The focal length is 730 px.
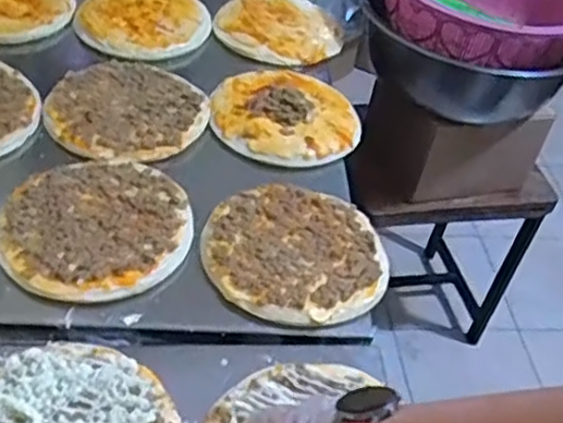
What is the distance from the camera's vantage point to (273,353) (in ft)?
2.264

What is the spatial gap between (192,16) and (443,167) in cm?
51.7

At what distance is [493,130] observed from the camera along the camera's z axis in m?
1.227

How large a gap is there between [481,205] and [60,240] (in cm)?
84.5

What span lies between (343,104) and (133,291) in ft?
1.448

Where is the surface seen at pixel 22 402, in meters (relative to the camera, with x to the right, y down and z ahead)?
(-0.216, 0.159, 0.598)

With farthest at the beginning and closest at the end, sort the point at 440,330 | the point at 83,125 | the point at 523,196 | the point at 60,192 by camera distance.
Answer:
the point at 440,330 > the point at 523,196 > the point at 83,125 > the point at 60,192

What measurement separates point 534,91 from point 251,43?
1.445 ft

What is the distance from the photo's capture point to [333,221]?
2.739 feet

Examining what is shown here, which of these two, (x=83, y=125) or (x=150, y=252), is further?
(x=83, y=125)

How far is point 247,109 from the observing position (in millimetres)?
983

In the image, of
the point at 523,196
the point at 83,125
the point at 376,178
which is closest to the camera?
the point at 83,125

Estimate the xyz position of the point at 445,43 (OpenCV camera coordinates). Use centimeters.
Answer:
(24.9, -25.5, 111.6)

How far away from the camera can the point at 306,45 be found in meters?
1.135

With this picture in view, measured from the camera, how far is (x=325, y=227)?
2.719 feet

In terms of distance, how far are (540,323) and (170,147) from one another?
1.257m

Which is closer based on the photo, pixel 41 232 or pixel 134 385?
pixel 134 385

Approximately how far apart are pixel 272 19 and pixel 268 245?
0.525 metres

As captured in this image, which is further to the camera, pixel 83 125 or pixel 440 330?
pixel 440 330

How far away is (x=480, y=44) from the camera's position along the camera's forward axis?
108.8cm

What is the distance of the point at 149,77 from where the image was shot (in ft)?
3.324

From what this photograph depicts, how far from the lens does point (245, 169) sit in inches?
36.90

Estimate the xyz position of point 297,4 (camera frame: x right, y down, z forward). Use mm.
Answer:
(27, -346, 1228)
